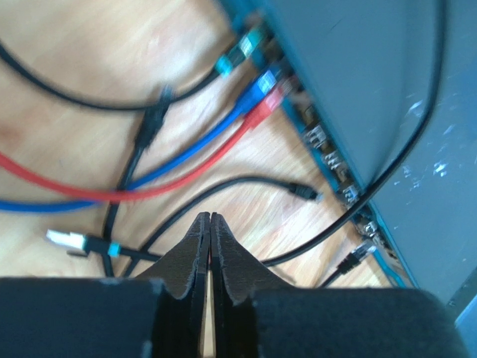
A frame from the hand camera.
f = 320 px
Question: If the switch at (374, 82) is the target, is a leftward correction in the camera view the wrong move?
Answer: yes

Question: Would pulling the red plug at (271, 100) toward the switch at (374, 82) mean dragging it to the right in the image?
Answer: yes

